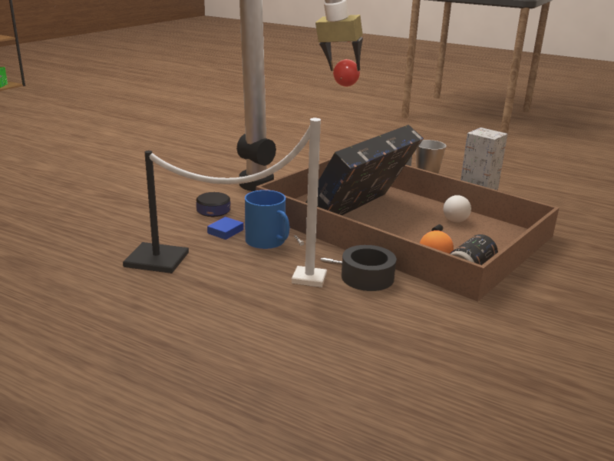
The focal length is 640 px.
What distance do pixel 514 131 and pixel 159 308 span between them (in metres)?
1.626

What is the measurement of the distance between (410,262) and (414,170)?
1.501 feet

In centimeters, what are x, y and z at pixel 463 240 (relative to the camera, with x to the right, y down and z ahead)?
(36.5, 2.2, 148.5)

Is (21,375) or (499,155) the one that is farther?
(499,155)

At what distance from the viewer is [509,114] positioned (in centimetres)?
224.5

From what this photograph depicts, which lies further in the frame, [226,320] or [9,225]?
[9,225]

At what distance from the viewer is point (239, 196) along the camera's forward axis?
1.688m

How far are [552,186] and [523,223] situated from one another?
0.345m

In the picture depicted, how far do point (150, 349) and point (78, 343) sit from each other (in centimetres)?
12.5

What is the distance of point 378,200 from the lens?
1.687 m

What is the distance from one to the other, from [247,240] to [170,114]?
1126mm

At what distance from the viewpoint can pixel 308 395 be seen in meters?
0.980

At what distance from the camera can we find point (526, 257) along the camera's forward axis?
1.405 m

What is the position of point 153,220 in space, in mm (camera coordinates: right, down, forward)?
(-314, -21, 1306)

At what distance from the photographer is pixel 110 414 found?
928 mm

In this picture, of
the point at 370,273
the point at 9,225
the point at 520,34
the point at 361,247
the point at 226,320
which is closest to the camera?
the point at 226,320

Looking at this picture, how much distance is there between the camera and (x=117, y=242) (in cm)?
142.4

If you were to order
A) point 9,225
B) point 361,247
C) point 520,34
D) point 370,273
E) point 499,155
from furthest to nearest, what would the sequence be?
point 520,34, point 499,155, point 9,225, point 361,247, point 370,273

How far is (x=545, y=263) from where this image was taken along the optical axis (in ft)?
4.593

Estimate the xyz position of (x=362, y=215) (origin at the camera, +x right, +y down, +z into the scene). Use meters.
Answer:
(0.139, -0.037, 1.593)

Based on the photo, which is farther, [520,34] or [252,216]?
[520,34]

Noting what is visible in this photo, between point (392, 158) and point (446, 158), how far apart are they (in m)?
0.546

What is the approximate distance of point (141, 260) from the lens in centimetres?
132.2
